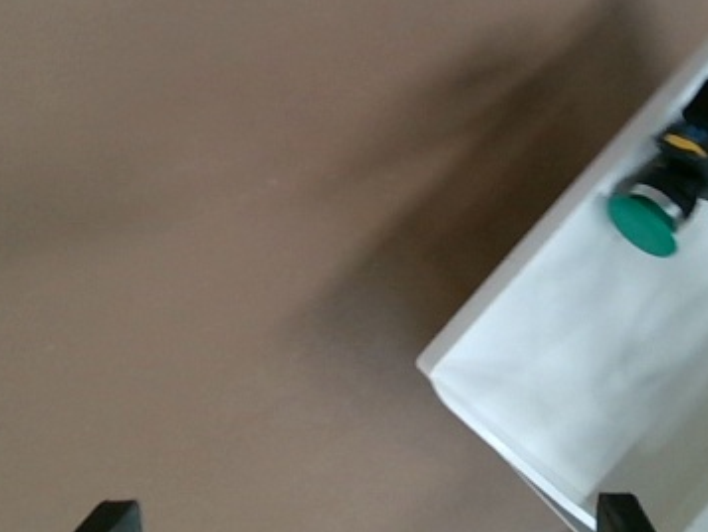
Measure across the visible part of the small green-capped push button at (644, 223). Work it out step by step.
Actual size ≈ 3.9 cm
Endpoints: (615, 194), (674, 253)
Size in pixels = √((674 - 615)² + (253 - 194)²) = 83 px
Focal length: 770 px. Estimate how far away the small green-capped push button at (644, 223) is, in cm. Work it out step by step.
Distance from the camera = focal length × actual size / size in pixels = 770 × 3.9 / 83 = 36.2 cm
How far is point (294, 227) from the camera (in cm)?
37.1
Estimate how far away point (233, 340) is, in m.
0.383
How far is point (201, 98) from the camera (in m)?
0.314
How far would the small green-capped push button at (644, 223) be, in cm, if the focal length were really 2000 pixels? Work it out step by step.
Distance from the camera = focal length × actual size / size in pixels = 2000 × 3.9 / 83 = 94.0 cm
